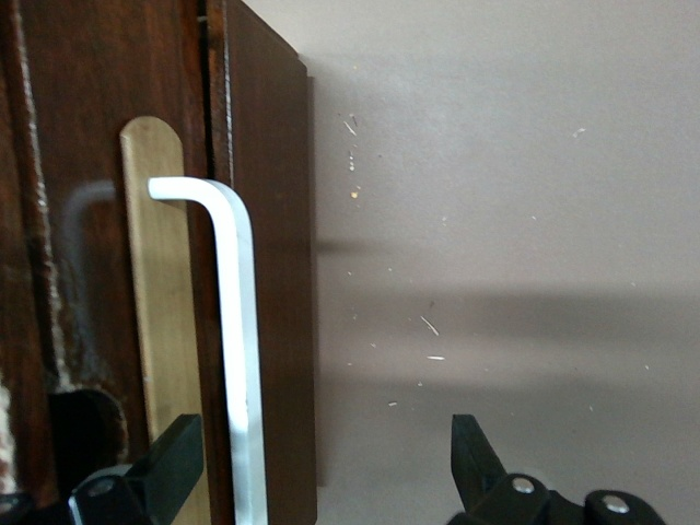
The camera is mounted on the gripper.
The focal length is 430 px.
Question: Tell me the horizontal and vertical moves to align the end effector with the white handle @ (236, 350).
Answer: 0.031 meters to the left and 0.033 meters up.

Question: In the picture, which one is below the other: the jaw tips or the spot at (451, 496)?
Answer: The spot at (451, 496).

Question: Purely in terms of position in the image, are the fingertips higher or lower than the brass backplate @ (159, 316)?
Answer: Lower.

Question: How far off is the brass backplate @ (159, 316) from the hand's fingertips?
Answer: 0.076 meters.

